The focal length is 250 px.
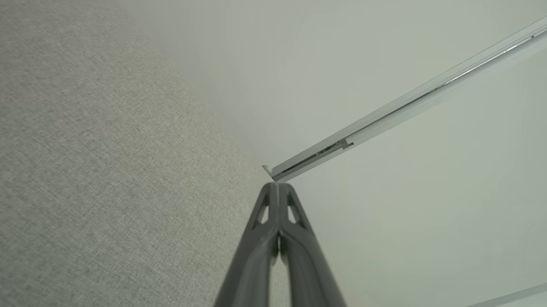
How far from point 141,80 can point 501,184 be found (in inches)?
41.39

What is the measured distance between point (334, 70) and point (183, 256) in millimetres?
619

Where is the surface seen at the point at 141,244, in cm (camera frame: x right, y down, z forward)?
(-9.9, 6.8, 18.7)

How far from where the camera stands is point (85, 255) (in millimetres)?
153

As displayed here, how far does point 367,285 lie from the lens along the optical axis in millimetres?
1054

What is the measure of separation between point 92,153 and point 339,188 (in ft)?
2.498

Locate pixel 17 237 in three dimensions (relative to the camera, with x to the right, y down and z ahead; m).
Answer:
(-0.139, 0.045, 0.132)

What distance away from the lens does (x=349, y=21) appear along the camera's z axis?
0.632 meters

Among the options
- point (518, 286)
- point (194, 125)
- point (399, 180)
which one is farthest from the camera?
point (518, 286)

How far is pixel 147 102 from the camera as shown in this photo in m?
0.281

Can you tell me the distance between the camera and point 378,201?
2.818 ft

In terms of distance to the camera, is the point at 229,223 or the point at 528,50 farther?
the point at 528,50

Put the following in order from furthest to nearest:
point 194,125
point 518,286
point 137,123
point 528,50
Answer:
point 518,286 → point 528,50 → point 194,125 → point 137,123

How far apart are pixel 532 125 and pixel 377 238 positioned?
23.74 inches

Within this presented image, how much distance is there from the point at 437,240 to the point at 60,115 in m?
1.131

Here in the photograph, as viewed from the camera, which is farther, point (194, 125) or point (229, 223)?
point (194, 125)

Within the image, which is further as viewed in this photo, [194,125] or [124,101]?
[194,125]

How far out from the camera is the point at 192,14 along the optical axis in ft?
2.151

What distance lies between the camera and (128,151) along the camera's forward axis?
0.730ft

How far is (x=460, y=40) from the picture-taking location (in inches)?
24.51

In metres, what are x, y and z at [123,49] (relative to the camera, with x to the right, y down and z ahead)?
(-0.174, -0.121, 0.302)

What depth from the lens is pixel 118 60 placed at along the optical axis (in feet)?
0.927

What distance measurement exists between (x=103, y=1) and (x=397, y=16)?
2.001 feet
